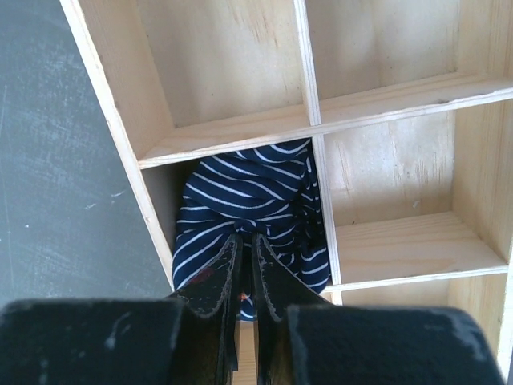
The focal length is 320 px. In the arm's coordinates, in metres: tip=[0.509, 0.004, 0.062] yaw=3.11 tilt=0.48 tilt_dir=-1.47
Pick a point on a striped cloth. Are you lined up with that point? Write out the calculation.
Striped cloth: at (260, 190)
Going straight down, the gripper lands at: (254, 201)
Offset right in the picture ≈ 0.005 m
Offset up in the picture ≈ 0.026 m
Picture right, in the arm's axes = (cos(yaw), sin(yaw)) = (cos(3.11), sin(3.11)) = (-1.000, 0.032)
Picture up, in the arm's axes = (-sin(yaw), cos(yaw)) = (-0.032, -1.000)
Move = offset right × picture right + offset up × picture up = 0.005 × (-1.000, 0.032) + 0.026 × (-0.032, -1.000) = (-0.006, -0.026) m
Target = tip + move = (0.509, 0.004) + (-0.006, -0.026) = (0.503, -0.022) m
Length of the move = √((-0.006)² + (-0.026)²) = 0.027 m
Lined up (within 0.02 m)? 0.027 ≥ 0.02, so no
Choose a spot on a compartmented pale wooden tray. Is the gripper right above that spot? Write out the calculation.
Compartmented pale wooden tray: at (397, 86)
Going straight down, the gripper lands at: (254, 201)
Offset right in the picture ≈ 0.069 m
Offset up in the picture ≈ 0.067 m
Picture right, in the arm's axes = (cos(yaw), sin(yaw)) = (cos(3.11), sin(3.11)) = (-1.000, 0.032)
Picture up, in the arm's axes = (-sin(yaw), cos(yaw)) = (-0.032, -1.000)
Move = offset right × picture right + offset up × picture up = 0.069 × (-1.000, 0.032) + 0.067 × (-0.032, -1.000) = (-0.071, -0.065) m
Target = tip + move = (0.509, 0.004) + (-0.071, -0.065) = (0.438, -0.061) m
Length of the move = √((-0.071)² + (-0.065)²) = 0.096 m
Lined up (within 0.02 m)? 0.096 ≥ 0.02, so no
